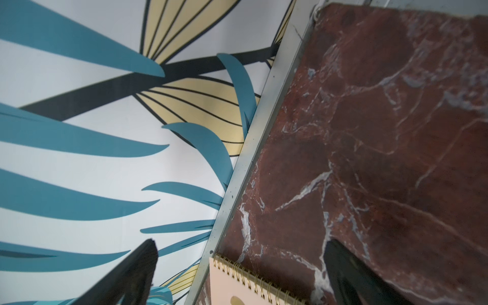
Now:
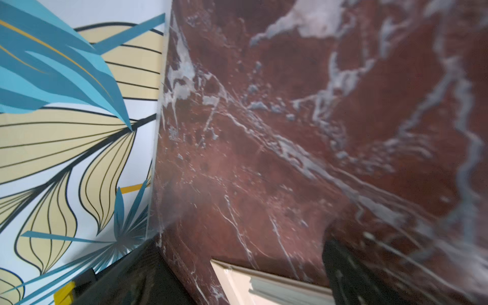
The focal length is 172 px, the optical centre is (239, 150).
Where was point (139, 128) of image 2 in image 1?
[176, 302]
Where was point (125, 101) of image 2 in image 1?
[172, 295]
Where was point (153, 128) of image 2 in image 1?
[185, 298]
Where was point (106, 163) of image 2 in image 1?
out of view
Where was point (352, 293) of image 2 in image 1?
on the gripper
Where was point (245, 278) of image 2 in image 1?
out of view
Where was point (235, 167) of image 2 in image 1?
out of view
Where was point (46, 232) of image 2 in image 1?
out of view
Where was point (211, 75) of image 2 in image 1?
out of view
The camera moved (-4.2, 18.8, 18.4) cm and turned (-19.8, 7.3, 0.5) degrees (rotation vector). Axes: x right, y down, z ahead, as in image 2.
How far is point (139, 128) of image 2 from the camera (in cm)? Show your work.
In image 1: (176, 302)
Lens distortion: small, but non-square pixels can throw off triangulation
Depth ≈ 23.0 cm
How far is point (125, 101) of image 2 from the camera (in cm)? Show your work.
In image 1: (172, 295)
Lens distortion: small, but non-square pixels can throw off triangulation
Depth ≈ 19.3 cm
